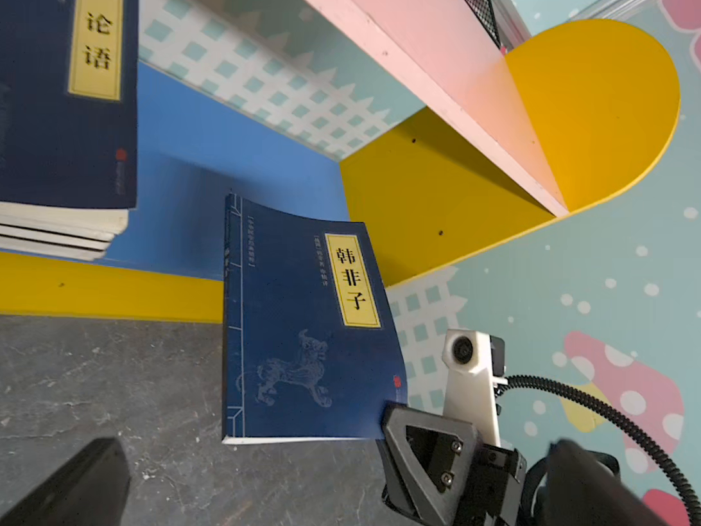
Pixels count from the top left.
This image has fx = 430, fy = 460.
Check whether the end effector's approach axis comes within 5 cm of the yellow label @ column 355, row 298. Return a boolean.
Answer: false
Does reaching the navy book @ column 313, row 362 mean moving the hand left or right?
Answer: left
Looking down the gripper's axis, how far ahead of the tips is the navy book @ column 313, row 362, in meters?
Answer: 0.149 m
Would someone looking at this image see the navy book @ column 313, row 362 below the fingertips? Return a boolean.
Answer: false
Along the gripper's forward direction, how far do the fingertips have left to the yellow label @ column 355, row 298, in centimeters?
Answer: 20.6 cm
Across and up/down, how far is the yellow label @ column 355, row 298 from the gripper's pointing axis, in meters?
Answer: right 0.020 m and down 0.109 m
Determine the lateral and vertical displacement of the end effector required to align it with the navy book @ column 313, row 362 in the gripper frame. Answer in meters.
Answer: left 0.011 m and down 0.115 m
